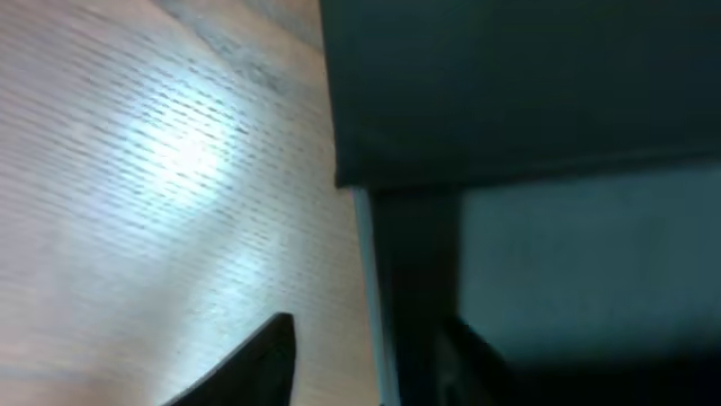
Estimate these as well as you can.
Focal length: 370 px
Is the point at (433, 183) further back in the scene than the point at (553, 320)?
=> no
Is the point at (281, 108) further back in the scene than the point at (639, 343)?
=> no
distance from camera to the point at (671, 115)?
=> around 0.128 m
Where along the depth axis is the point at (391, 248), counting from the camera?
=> around 0.149 m
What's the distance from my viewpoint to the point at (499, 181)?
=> around 0.138 m
